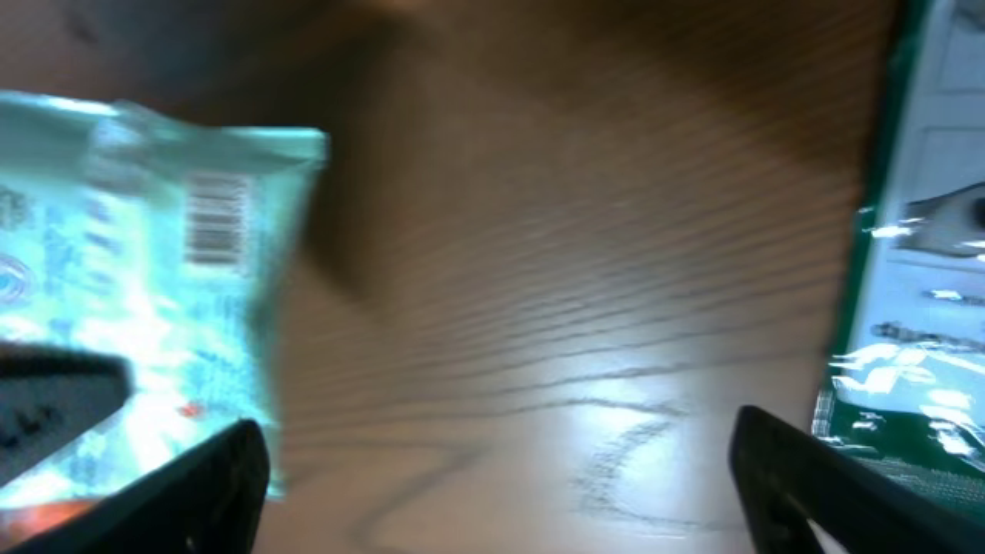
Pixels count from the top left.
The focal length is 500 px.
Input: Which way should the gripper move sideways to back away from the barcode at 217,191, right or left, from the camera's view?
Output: right
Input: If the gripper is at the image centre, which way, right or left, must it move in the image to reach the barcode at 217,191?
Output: left
